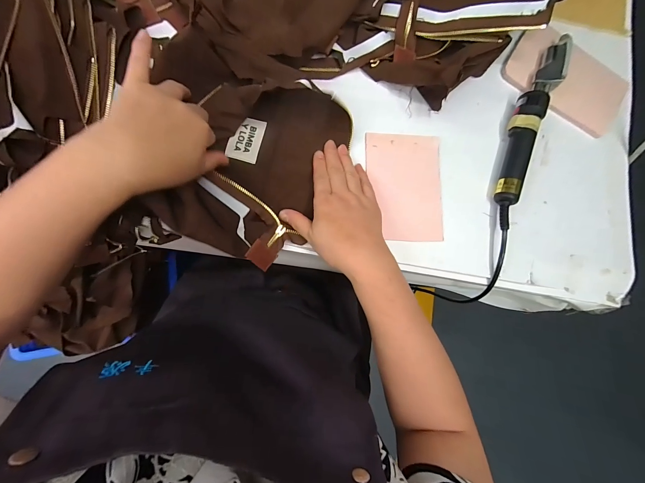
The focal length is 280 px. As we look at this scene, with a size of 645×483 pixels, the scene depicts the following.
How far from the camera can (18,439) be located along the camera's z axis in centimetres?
16.5

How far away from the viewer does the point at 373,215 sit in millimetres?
330

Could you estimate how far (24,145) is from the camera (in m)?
0.260

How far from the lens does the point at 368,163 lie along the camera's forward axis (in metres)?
0.385

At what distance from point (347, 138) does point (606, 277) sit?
413mm

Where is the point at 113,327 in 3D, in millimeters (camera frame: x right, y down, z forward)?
(-437, 180, 588)

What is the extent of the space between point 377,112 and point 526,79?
0.229 meters

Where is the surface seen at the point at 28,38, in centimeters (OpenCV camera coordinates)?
(-28.1, -19.4, 26.9)

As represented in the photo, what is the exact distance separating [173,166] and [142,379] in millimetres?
178

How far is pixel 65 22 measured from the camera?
0.306 meters

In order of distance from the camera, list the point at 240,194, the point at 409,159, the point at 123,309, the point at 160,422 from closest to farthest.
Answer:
the point at 160,422 → the point at 240,194 → the point at 409,159 → the point at 123,309

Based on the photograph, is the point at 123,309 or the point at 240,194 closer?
the point at 240,194

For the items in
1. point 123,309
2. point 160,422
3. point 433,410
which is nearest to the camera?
point 160,422

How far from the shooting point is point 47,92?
0.911 feet

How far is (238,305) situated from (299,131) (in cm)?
26.0

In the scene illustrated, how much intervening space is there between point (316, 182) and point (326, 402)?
0.237 meters

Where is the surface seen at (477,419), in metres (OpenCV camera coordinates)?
(1.222, 1.401, 2.219)

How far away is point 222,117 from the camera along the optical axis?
1.157ft

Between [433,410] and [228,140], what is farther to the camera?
[228,140]

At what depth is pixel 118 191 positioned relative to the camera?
0.225 metres

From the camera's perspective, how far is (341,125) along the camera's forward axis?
376 millimetres

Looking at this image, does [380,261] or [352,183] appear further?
[352,183]

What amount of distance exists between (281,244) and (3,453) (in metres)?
0.261
